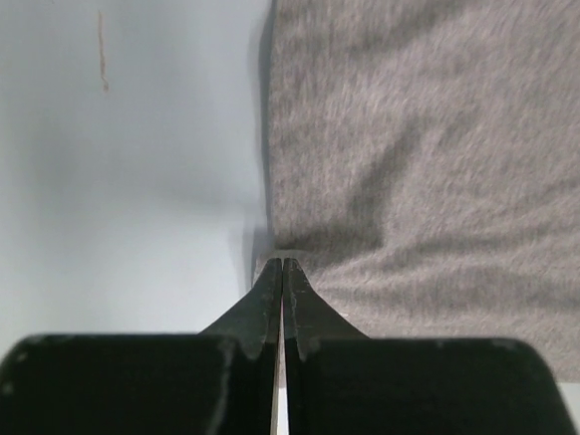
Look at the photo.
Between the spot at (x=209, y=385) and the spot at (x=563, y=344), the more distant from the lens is the spot at (x=563, y=344).
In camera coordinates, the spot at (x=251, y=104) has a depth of 15 centimeters.
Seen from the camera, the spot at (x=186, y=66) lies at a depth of 14 centimeters.
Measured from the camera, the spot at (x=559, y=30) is 15 centimeters away.
